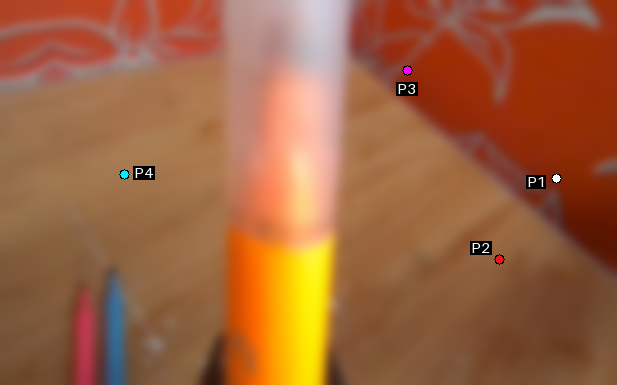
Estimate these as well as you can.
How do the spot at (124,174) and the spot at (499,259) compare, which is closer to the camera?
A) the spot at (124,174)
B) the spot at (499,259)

A)

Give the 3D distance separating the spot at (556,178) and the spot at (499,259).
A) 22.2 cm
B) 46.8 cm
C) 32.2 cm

A)

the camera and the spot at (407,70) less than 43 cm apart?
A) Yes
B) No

B)

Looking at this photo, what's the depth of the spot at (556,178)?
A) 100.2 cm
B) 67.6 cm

B)

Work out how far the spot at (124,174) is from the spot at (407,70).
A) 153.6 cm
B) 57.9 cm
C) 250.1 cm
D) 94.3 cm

B)

